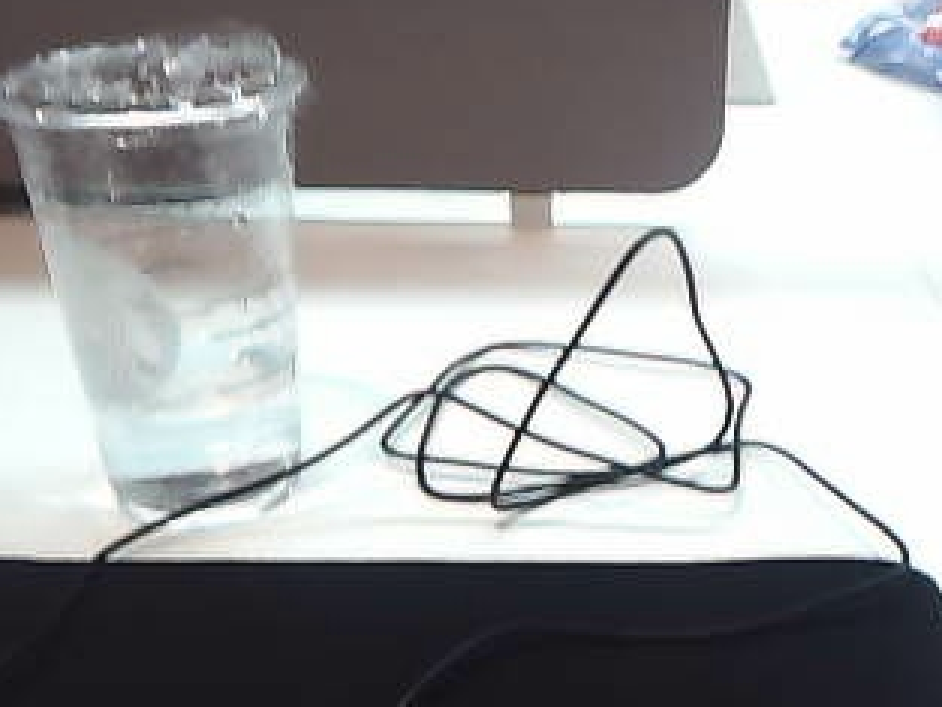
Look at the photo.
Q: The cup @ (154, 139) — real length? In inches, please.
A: 5.8 in
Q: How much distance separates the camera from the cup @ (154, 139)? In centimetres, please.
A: 39.5 cm
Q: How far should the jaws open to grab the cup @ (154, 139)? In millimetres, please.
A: 77 mm
